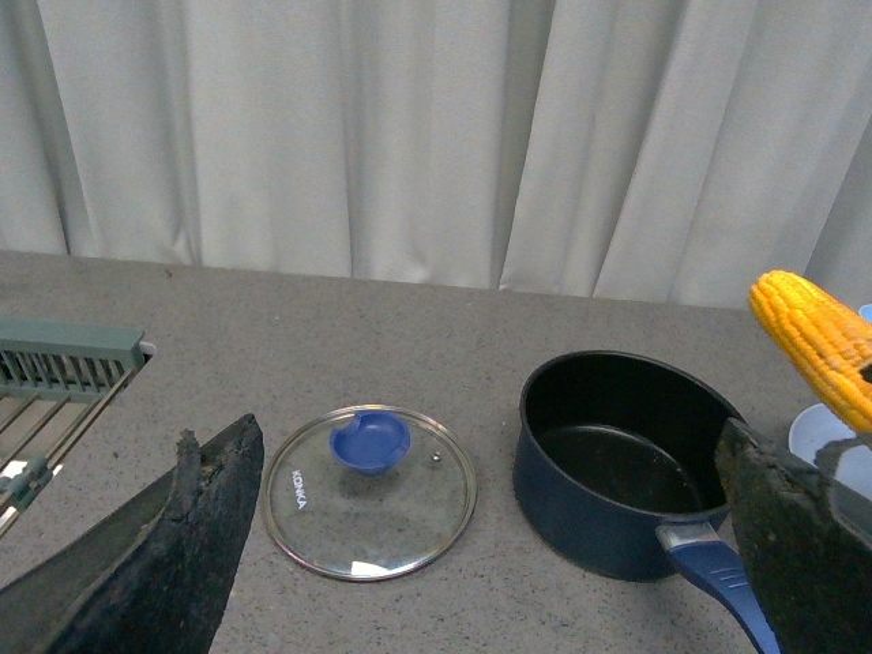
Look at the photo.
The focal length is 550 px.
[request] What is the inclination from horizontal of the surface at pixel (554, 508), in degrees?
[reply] 85
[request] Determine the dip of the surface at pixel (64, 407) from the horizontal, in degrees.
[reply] 6
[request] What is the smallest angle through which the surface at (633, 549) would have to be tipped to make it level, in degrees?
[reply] 85
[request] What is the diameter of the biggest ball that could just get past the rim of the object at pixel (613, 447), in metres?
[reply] 0.159
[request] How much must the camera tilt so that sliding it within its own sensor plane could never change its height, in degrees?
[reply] 57
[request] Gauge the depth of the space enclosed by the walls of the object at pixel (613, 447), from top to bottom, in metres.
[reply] 0.082
